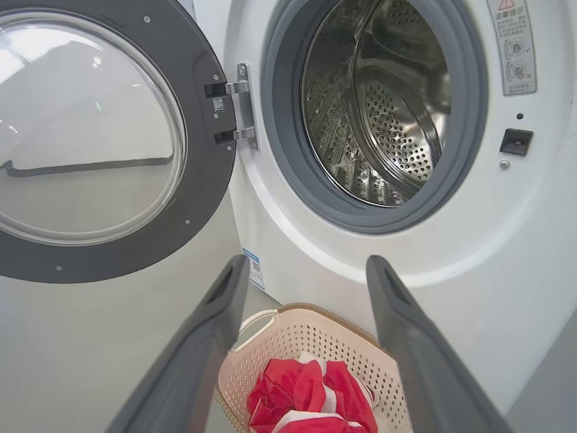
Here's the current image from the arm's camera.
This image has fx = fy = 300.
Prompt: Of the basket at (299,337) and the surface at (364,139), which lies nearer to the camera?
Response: The basket at (299,337)

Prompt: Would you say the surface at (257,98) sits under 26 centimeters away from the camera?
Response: No

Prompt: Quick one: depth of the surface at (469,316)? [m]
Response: 0.324 meters

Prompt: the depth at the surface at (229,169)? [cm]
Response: 50.8 centimeters

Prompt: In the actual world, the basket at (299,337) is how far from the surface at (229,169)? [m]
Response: 0.325 meters

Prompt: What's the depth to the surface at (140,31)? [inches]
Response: 14.4 inches

